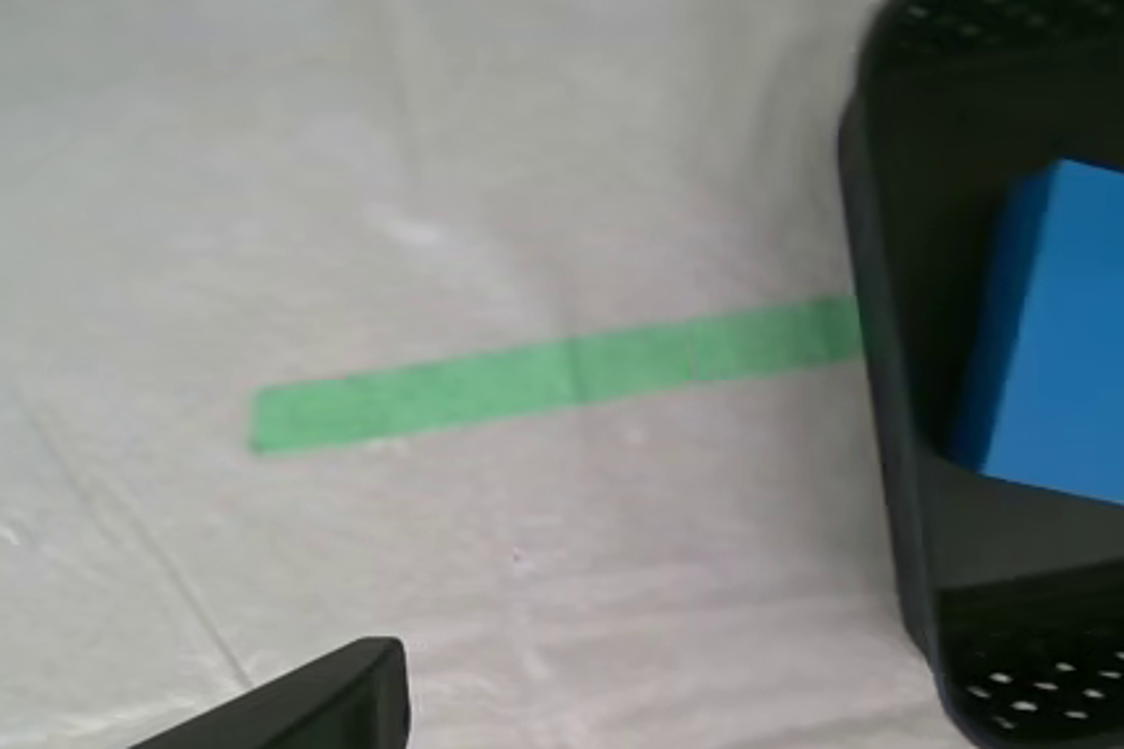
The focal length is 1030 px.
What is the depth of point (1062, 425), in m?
0.26
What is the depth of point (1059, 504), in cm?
30.7
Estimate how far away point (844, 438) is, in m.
0.30
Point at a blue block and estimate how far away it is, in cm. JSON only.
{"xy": [1099, 244], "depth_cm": 25.4}
